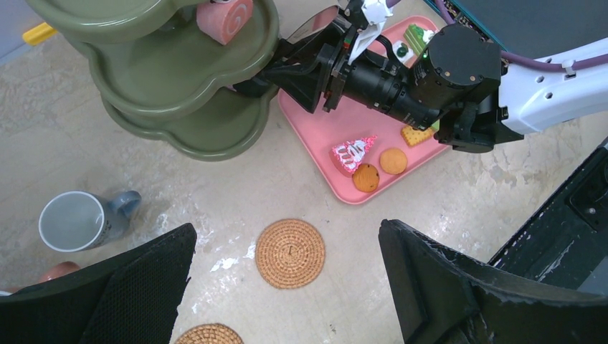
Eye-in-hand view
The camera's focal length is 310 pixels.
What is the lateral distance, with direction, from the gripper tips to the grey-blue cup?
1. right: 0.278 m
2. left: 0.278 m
2.
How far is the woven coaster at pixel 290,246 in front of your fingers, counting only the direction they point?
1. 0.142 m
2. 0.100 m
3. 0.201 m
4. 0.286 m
1.
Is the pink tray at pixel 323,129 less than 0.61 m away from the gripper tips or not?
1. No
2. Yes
2.
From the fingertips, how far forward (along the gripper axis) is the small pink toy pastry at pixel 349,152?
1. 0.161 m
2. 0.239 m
2.
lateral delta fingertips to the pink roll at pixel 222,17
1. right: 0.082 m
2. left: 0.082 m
2.
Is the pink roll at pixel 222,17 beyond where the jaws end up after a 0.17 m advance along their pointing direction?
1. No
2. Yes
2.
